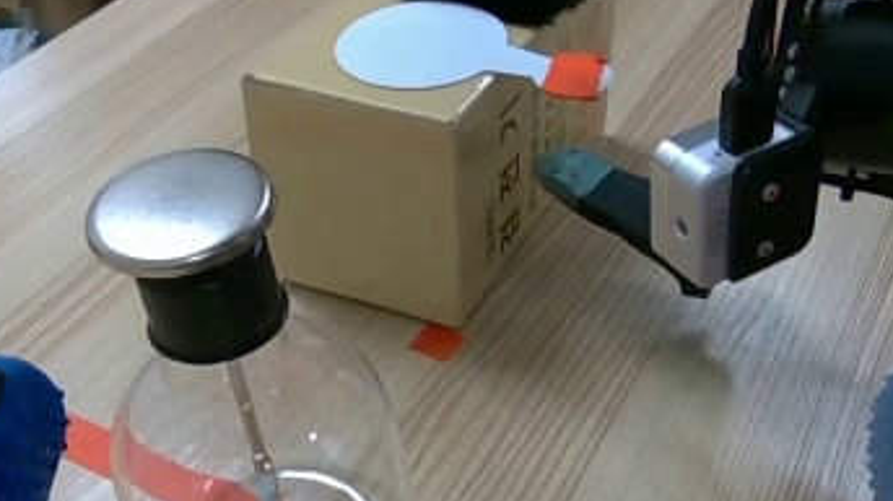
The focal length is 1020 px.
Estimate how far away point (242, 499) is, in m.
0.30
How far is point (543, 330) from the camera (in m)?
0.44
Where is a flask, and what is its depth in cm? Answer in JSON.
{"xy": [260, 471], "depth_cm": 29.8}
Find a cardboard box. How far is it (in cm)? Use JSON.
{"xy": [406, 185], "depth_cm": 40.5}
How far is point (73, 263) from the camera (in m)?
0.51
